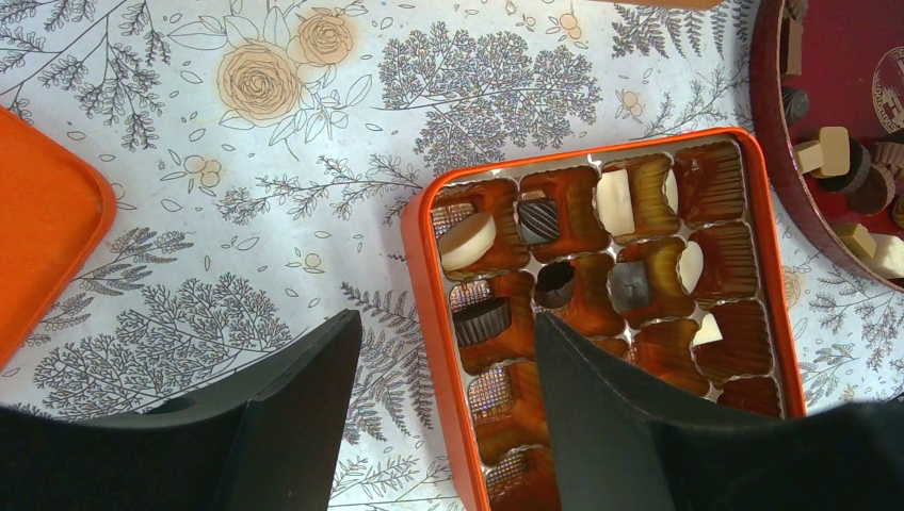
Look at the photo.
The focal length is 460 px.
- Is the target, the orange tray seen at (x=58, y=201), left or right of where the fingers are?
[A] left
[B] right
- [A]
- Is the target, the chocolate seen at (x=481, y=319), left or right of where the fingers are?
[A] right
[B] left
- [A]
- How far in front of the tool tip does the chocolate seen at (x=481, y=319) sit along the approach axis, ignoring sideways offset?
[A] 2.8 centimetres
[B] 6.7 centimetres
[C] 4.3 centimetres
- [C]
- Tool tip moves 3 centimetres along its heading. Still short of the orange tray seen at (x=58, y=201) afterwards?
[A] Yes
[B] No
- [A]
